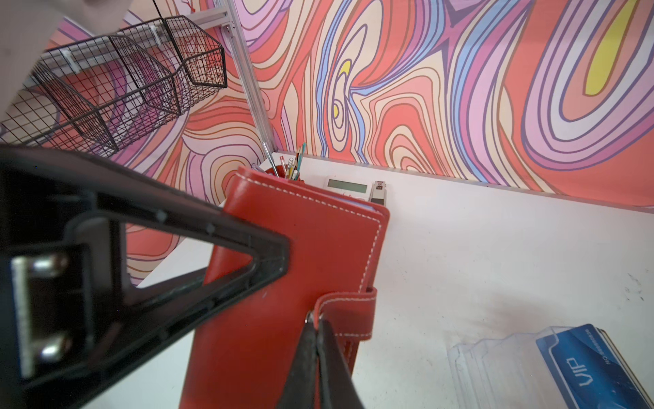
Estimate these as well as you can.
Prompt: How far back from the lens is the surface at 411,181 (mm)?
Response: approximately 586 mm

Prompt: How far back from the lens is the surface at 168,43 (mm)?
Response: approximately 487 mm

Prompt: How far back from the lens is the surface at 255,283 (mm)?
Response: approximately 95 mm

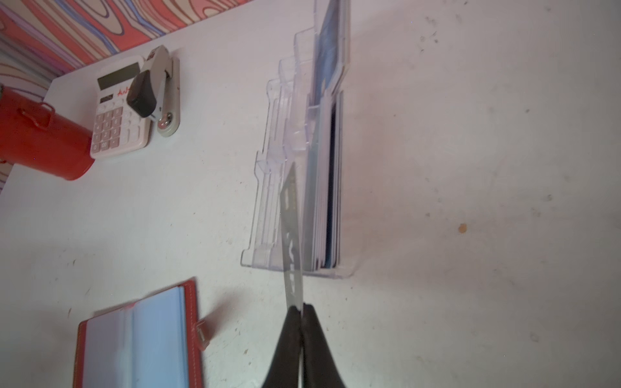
Prompt: How far back from the lens is the surface at 187,185 (mm)?
Response: approximately 294 mm

Prompt: How far back from the lens is the surface at 245,206 (mm)?
Response: approximately 255 mm

Prompt: How far back from the lens is the surface at 45,142 (mm)?
Response: approximately 326 mm

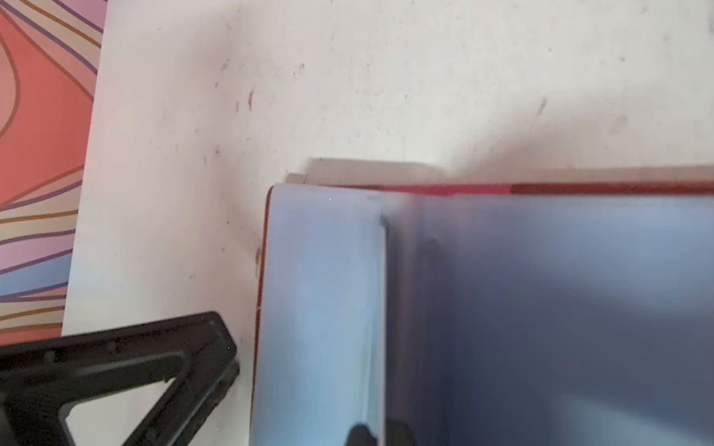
Prompt: How far back from the lens is the surface at 388,85 (mm)?
Response: approximately 151 mm

Prompt: How far back from the lens is the surface at 692,247 (mm)?
Response: approximately 76 mm

Prompt: How far back from the lens is the surface at 181,69 (mm)?
Response: approximately 292 mm

